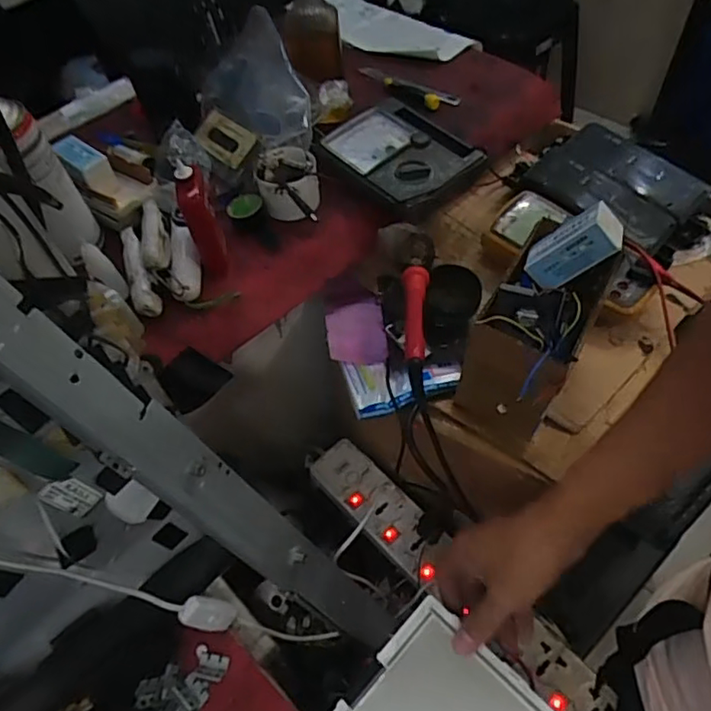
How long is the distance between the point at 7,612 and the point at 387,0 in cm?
207.9

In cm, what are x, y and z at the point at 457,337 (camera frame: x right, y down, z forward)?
(10.2, -1.8, 58.4)

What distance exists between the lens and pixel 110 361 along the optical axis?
35.5 cm

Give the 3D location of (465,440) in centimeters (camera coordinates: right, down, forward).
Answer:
(10.1, 7.8, 53.6)

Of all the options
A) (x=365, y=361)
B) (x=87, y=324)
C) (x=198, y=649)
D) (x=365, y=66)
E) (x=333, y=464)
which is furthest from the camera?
(x=365, y=66)

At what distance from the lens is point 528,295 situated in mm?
452

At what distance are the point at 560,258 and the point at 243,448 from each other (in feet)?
1.548

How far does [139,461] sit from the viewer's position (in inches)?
13.72

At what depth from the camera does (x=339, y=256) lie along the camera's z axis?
0.612 m

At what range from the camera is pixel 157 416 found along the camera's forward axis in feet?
1.187

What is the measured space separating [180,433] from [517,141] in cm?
57.5

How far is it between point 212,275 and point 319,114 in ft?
0.734

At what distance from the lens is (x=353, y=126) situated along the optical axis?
65.8cm

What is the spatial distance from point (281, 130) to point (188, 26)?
2.590 ft

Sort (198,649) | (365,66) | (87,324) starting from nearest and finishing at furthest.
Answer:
1. (87,324)
2. (198,649)
3. (365,66)

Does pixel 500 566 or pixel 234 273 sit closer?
pixel 500 566

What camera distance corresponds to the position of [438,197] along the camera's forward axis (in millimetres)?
605

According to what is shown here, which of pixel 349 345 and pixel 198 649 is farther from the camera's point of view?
pixel 349 345

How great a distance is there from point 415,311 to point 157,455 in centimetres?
27.3

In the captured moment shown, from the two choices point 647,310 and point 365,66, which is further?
point 365,66

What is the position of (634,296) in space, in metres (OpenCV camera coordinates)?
(0.274, -0.058, 0.572)

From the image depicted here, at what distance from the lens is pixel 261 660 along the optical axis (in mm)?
530

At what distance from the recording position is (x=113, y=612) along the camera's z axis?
1.501 ft
